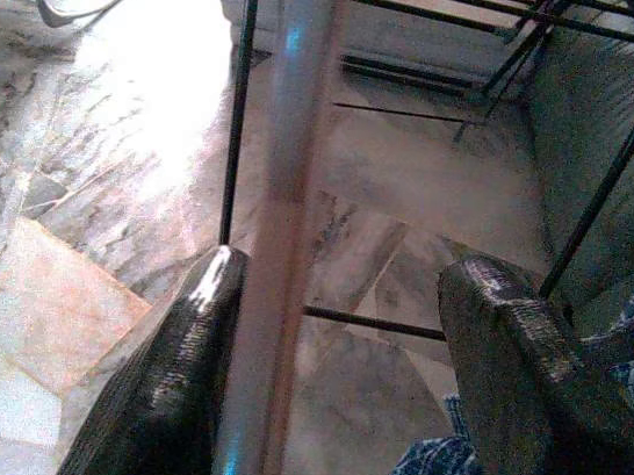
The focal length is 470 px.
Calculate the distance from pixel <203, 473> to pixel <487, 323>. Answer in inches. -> 1.9
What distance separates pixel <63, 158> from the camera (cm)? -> 91.1
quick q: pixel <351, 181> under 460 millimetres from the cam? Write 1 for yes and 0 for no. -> 0
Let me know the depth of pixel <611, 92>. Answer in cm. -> 80.8
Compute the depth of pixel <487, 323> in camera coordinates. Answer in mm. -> 76
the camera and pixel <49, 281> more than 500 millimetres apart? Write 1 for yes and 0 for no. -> 1
